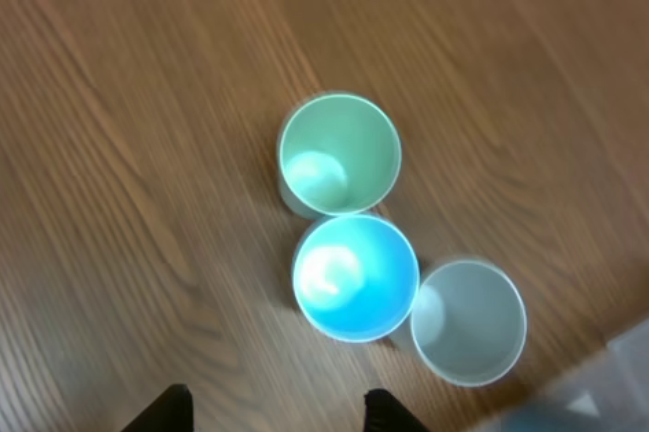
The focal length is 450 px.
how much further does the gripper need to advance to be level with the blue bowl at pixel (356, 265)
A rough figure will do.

about 0.23 m

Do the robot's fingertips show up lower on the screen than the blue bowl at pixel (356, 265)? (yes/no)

yes

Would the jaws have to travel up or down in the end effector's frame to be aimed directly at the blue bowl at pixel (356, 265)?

down

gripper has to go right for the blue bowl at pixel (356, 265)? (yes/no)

yes

